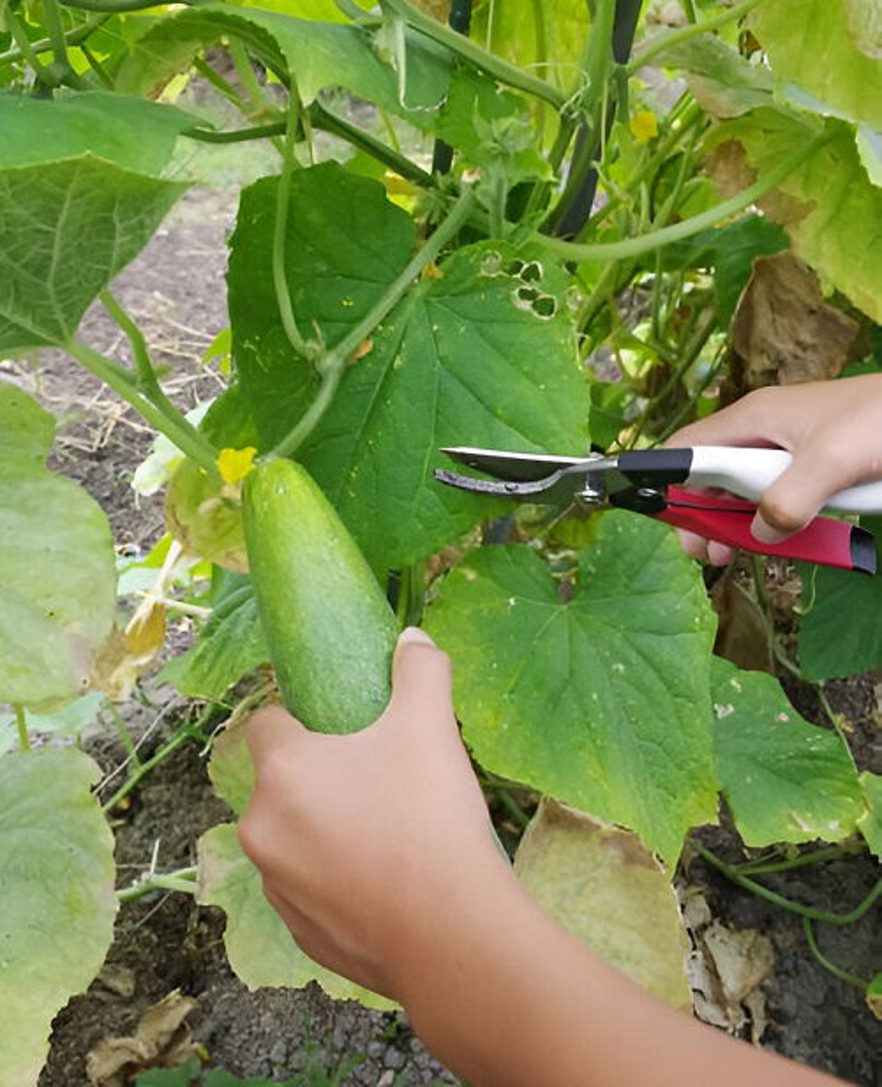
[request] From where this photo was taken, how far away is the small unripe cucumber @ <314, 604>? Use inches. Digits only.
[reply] 28.0
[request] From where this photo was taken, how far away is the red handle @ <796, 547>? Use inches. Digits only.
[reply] 32.0
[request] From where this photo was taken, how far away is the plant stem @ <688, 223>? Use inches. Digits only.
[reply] 32.6
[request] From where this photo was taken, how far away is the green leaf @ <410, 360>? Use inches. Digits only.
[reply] 31.2
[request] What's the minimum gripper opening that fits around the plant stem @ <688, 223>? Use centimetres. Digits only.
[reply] 0.8
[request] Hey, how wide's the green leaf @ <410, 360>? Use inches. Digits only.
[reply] 5.5
